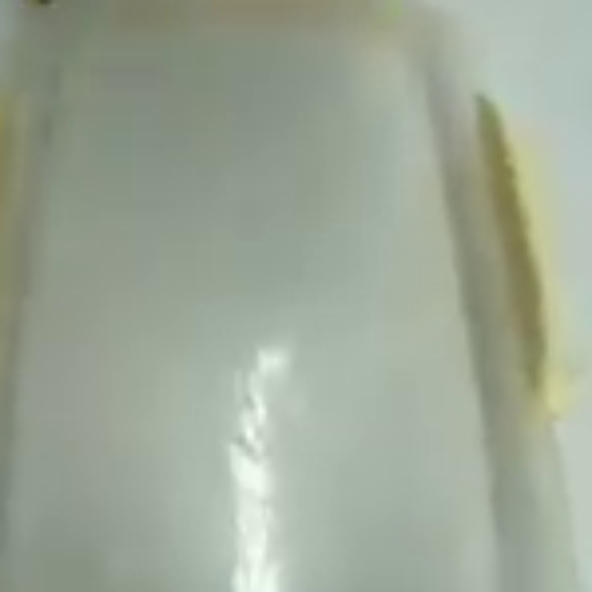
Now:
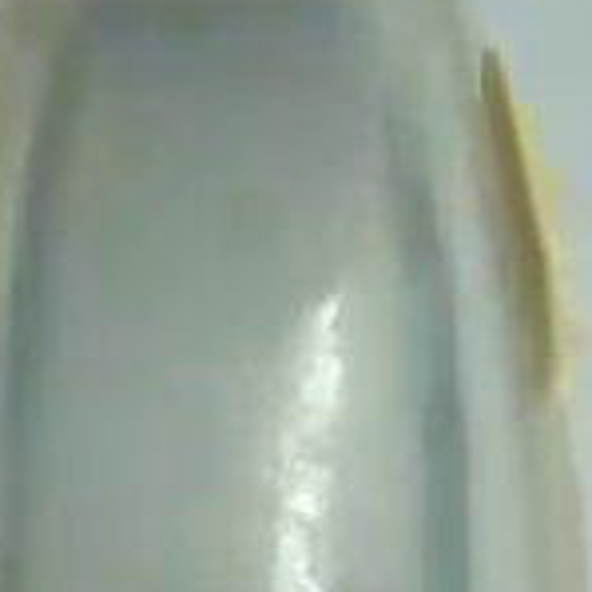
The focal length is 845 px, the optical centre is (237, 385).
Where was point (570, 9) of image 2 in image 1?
out of view
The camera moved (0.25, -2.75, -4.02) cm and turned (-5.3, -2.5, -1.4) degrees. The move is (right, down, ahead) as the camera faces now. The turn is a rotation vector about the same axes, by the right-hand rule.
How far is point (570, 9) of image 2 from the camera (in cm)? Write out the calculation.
In image 1: out of view, so can't triangulate
Estimated depth ≈ 25.3 cm
